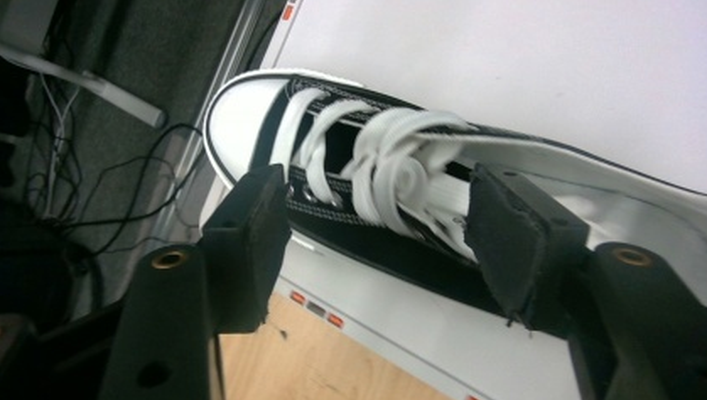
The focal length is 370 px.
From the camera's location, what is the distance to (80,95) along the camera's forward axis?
5.111 ft

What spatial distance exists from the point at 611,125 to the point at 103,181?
1739 mm

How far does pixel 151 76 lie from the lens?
1434 mm

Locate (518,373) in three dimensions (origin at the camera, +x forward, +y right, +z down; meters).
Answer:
(0.184, 0.084, 0.088)

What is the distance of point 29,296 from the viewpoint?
1313mm

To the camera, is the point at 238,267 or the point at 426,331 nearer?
the point at 238,267

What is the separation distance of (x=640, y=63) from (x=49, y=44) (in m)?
2.098

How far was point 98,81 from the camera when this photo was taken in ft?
4.776

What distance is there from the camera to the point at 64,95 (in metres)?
1.547

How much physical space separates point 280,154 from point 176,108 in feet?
4.550

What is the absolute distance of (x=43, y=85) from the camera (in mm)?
1539

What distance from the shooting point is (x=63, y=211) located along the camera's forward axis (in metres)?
1.545

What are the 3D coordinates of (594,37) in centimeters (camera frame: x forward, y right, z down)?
(17.7, 11.8, -7.9)

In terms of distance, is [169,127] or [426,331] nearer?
[426,331]

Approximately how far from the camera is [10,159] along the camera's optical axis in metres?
1.601

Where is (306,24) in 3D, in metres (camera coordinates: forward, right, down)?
(0.234, -0.030, -0.112)

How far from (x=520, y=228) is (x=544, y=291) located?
0.57 inches

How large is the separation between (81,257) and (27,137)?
0.627m

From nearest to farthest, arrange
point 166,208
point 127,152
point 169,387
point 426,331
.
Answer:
point 169,387, point 426,331, point 166,208, point 127,152

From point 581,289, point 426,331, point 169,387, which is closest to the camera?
point 169,387

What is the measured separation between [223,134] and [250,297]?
5.90 inches

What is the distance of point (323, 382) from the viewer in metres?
0.250
